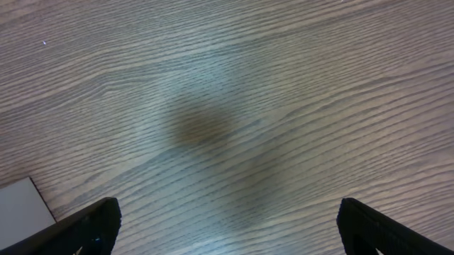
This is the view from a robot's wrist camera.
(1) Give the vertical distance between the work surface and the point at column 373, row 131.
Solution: 0.0 in
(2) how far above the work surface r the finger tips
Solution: 6.7 in
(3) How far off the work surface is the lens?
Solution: 10.3 in
